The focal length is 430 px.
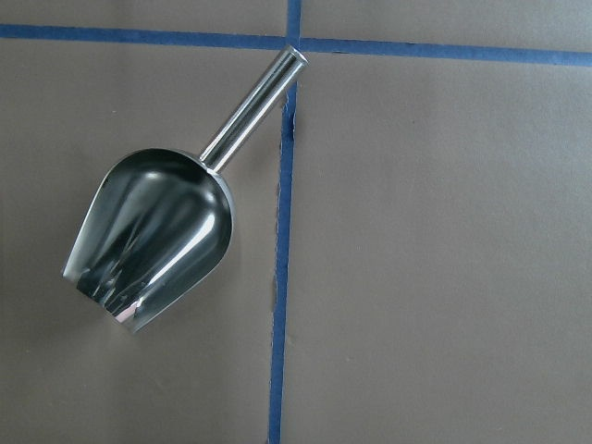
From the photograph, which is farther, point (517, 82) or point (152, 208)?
point (517, 82)

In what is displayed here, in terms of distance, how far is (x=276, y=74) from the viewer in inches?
10.67

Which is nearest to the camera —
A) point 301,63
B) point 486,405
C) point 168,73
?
point 301,63

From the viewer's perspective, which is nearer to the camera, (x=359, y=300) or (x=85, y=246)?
(x=85, y=246)

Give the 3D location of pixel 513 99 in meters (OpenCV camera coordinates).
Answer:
(0.166, -0.093, 0.326)

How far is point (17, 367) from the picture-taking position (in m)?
0.345

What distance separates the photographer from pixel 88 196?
33.2 cm

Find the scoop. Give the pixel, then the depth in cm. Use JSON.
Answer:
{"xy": [153, 237], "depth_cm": 30.6}

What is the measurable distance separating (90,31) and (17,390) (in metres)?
0.291

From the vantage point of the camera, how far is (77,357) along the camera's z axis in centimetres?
34.5

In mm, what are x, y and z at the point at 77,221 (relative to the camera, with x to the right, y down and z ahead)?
(-172, 1, 334)

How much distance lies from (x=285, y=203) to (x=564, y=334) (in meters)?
0.249

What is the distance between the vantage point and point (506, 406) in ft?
1.148

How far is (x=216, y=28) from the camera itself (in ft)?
1.051

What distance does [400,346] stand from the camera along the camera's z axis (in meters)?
0.345

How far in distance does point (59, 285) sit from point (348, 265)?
22.9cm

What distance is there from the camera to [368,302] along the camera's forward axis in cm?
34.1

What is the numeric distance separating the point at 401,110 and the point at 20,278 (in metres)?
0.327
